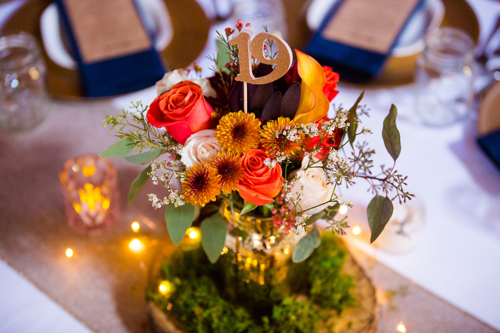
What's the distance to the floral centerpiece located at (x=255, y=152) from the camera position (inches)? 20.1
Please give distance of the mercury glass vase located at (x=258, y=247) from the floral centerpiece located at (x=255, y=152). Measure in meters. 0.149
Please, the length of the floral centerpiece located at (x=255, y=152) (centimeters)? 28.9
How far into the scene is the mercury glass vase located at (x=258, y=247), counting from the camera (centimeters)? 61.9
